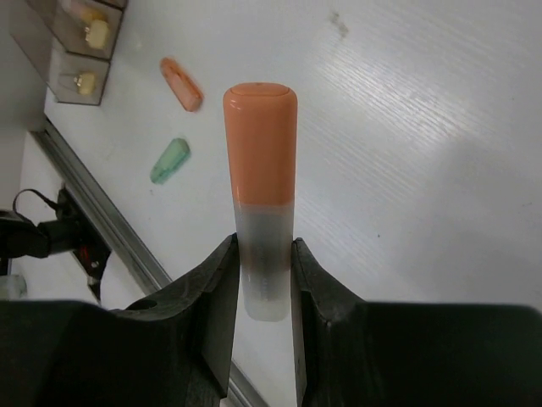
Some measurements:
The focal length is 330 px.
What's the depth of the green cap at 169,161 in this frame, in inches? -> about 17.0 inches
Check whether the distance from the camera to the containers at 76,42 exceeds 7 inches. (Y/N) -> Y
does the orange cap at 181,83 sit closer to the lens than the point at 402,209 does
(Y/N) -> N
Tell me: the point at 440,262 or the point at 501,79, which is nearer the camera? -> the point at 501,79
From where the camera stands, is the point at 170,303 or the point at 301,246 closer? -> the point at 170,303
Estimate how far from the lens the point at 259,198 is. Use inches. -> about 4.7 inches
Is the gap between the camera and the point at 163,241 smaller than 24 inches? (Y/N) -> Y
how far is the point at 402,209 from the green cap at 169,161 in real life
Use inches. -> about 11.7 inches
